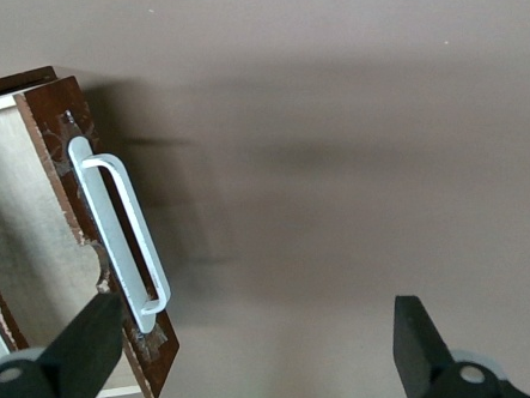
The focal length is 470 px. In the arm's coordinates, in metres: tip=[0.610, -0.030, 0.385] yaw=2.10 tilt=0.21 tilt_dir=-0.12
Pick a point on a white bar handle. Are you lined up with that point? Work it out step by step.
White bar handle: pixel (122, 230)
Going straight down, the gripper lands at: (318, 65)
Gap right in the image ≈ -0.189 m
Gap up in the image ≈ -0.144 m
Image right, in the arm's axes = (cos(yaw), sin(yaw)) = (cos(2.10), sin(2.10)) = (-0.505, 0.863)
Image up, in the arm's axes = (-sin(yaw), cos(yaw)) = (-0.863, -0.505)
Move = gap right × image right + gap up × image up = -0.189 × (-0.505, 0.863) + (-0.144) × (-0.863, -0.505) = (0.220, -0.090) m
Target = tip + move = (0.610, -0.030) + (0.220, -0.090) = (0.830, -0.120) m
Distance to move = √(0.220² + (-0.090)²) = 0.238 m
Lined up (within 0.02 m)? 0.238 ≥ 0.02, so no
